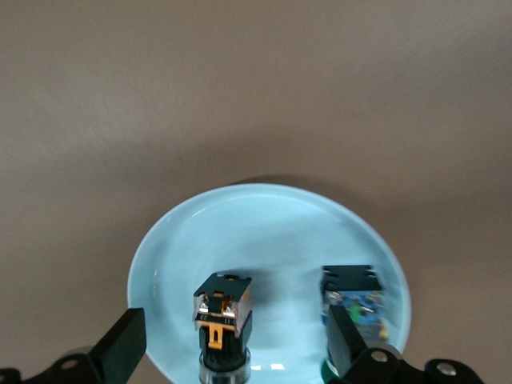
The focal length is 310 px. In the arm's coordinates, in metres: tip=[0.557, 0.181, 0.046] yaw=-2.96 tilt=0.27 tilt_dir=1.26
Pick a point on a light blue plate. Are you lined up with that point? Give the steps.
Light blue plate: pixel (270, 234)
Going straight down, the gripper lands at: (253, 260)
Gap right in the image ~ 0.012 m
Gap up in the image ~ 0.021 m
Image right, in the arm's axes = (cos(yaw), sin(yaw)) = (cos(-2.96), sin(-2.96)) = (-0.984, -0.181)
Image up, in the arm's axes = (-sin(yaw), cos(yaw)) = (0.181, -0.984)
Move = gap right * image right + gap up * image up = 0.012 * (-0.984, -0.181) + 0.021 * (0.181, -0.984) = (-0.008, -0.023) m
New position = tip + move = (0.557, 0.181) + (-0.008, -0.023) = (0.549, 0.158) m
Distance to move = sqrt((-0.008)**2 + (-0.023)**2) = 0.024 m
Lined up (within 0.02 m)? 0.024 >= 0.02, so no
